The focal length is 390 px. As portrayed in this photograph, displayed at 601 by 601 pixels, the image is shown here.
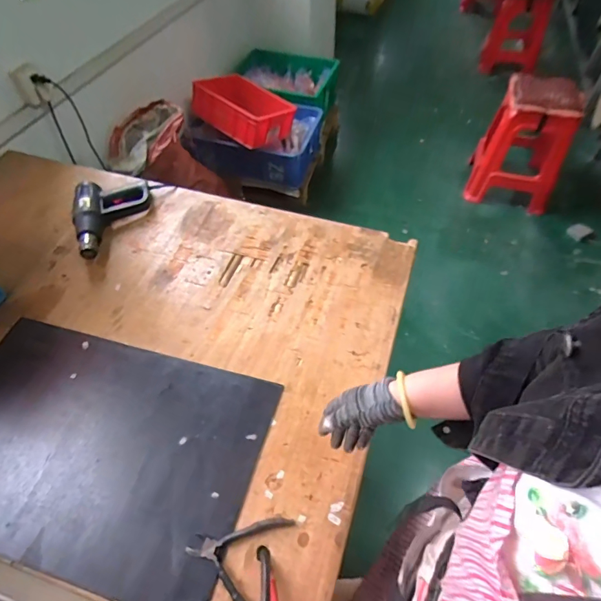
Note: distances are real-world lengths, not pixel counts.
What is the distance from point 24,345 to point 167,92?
1.766m

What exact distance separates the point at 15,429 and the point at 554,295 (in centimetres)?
194.7

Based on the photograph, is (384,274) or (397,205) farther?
(397,205)

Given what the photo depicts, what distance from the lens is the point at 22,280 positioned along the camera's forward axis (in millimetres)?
911

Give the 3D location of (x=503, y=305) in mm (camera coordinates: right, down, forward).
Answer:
(868, 23, 1657)

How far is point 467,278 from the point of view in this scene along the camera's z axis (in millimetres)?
1784

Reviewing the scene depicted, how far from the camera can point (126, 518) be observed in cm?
59.8

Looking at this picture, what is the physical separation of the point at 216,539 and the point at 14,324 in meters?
0.605

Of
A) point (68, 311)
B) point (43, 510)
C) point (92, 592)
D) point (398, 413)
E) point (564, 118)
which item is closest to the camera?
point (398, 413)

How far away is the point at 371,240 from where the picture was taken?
903 mm

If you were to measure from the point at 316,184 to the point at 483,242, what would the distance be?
89.8cm

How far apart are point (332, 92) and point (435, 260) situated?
1.257m

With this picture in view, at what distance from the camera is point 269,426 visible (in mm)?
669

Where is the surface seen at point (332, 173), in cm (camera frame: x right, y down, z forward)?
(18.1, -71.7, 219.2)

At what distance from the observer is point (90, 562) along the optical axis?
56.5cm

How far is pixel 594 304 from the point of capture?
169.1 centimetres

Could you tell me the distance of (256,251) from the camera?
90.2cm

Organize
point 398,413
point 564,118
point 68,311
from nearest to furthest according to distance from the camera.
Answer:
point 398,413
point 68,311
point 564,118

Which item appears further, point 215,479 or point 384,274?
point 384,274

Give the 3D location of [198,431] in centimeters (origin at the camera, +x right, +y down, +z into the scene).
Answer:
(-17.5, 22.4, 66.3)

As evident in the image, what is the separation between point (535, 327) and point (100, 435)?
1595 millimetres

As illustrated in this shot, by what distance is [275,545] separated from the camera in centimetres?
57.0

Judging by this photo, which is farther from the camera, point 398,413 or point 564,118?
point 564,118
